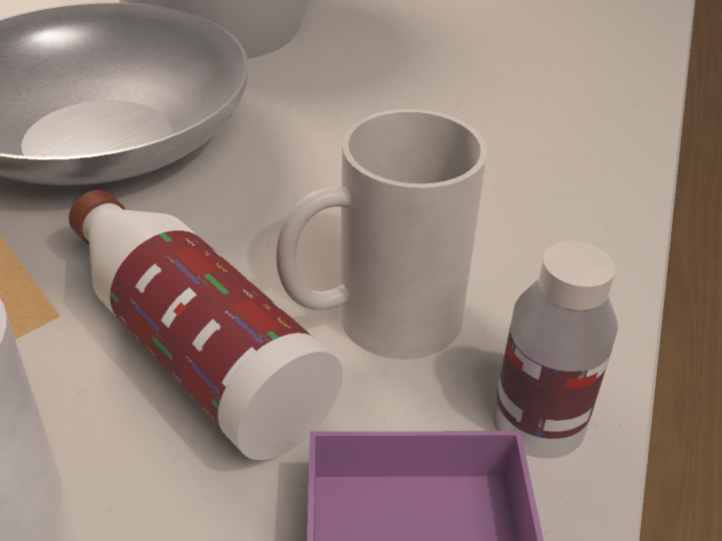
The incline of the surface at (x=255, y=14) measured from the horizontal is 78°.
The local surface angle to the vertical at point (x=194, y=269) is 88°.
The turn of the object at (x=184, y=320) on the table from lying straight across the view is 49°.
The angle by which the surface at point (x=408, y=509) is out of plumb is 90°.
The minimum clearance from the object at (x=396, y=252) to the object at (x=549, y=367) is 0.042 metres.
